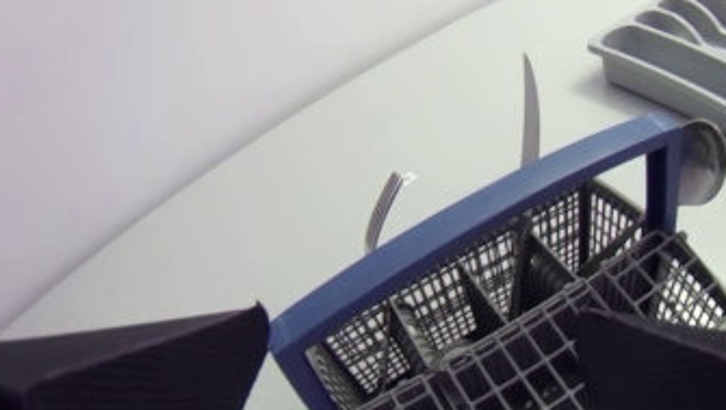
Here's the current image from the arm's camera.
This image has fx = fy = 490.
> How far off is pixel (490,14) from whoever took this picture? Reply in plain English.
The depth of pixel (490,14) is 793 millimeters.
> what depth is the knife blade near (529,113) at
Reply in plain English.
The camera depth at the knife blade near (529,113) is 280 millimeters.
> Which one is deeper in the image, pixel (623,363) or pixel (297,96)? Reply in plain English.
Measured from the camera, the farther of pixel (297,96) and pixel (623,363) is pixel (297,96).
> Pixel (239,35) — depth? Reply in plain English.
The distance between the lens and pixel (239,35) is 653 millimeters.
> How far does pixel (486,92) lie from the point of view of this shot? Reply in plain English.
From where the picture was taken, pixel (486,92) is about 625 millimeters away.
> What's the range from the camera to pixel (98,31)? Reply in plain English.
The depth of pixel (98,31) is 540 millimeters.
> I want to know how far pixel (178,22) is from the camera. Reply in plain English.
The camera is separated from pixel (178,22) by 597 millimeters.
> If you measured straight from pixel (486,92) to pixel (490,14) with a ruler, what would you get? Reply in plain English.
Measured in 3D, the distance from pixel (486,92) to pixel (490,14) is 256 millimeters.
